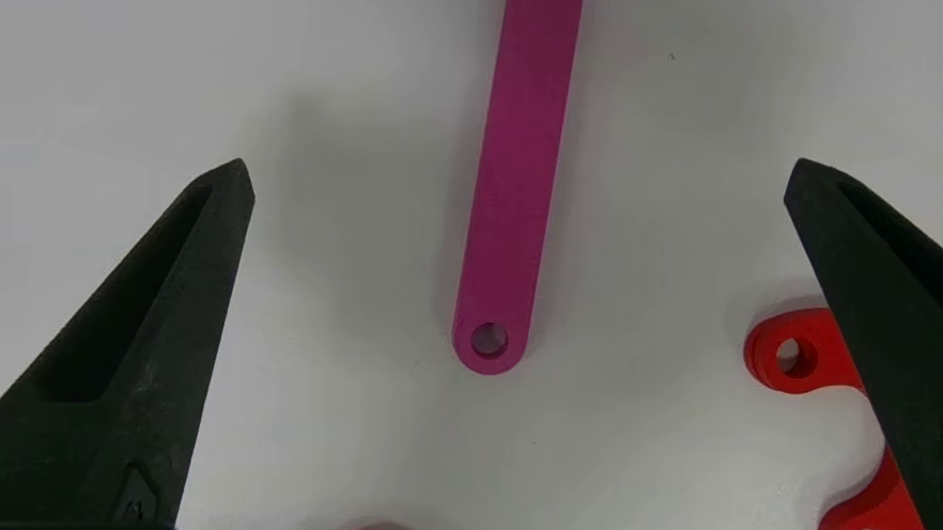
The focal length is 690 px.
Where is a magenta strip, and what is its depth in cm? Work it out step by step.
Pixel: (525, 109)
Edges: (490, 96), (566, 109)
Size in pixels = √((566 - 490)² + (109 - 96)²) = 77 px
Real size ≈ 1.8 cm
Distance from the camera = focal length · real size / size in pixels = 690 · 1.8 / 77 = 16.1 cm
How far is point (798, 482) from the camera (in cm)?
17.2
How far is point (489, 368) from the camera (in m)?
0.17
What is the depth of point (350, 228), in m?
0.17
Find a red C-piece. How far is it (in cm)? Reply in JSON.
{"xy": [786, 355], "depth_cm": 17.2}
